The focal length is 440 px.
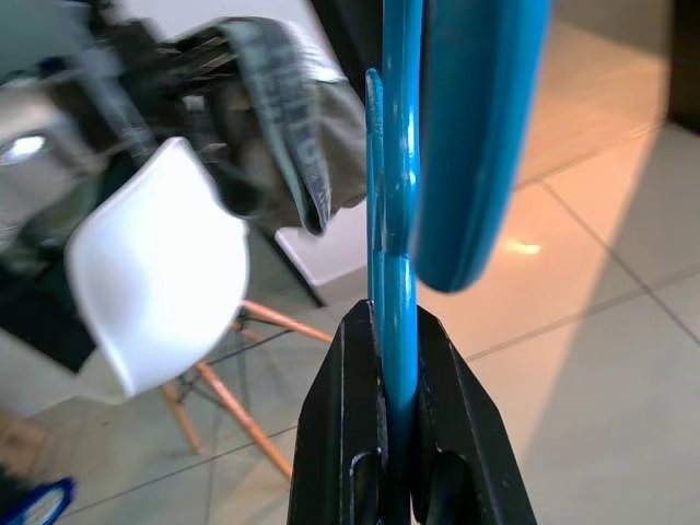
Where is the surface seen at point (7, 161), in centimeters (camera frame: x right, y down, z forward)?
(-16.4, -4.6, 21.1)

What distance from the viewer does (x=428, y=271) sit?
0.060 metres

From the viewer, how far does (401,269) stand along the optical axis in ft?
0.237

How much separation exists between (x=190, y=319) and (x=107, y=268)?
0.171 metres

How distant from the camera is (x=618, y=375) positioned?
830mm

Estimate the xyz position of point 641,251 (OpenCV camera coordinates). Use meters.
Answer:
(0.612, -0.016, 0.932)

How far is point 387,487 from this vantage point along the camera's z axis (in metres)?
0.068

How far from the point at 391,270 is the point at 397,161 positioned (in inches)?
0.71

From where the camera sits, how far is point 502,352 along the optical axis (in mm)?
942

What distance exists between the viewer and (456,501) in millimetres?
63

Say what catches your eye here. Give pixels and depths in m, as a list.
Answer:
- white chair (164, 272): 0.690 m

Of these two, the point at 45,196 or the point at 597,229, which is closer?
the point at 45,196

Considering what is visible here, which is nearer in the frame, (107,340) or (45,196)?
(45,196)

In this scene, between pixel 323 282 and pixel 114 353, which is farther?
pixel 323 282

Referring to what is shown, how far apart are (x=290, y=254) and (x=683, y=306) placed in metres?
0.839

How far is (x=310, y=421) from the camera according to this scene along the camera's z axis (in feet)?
0.222

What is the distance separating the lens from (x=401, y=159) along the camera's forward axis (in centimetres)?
7.3
